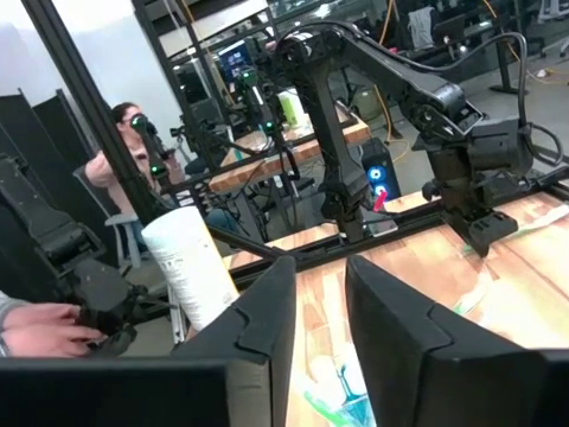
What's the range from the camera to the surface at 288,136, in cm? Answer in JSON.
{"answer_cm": 178.5}
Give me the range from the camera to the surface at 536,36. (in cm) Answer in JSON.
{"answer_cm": 433.0}
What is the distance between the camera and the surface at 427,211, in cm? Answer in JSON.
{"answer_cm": 76.7}
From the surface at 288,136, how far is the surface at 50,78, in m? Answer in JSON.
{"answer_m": 2.839}
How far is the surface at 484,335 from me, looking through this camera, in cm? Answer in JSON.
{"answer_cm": 6.4}
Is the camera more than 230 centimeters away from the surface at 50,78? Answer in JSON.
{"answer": true}
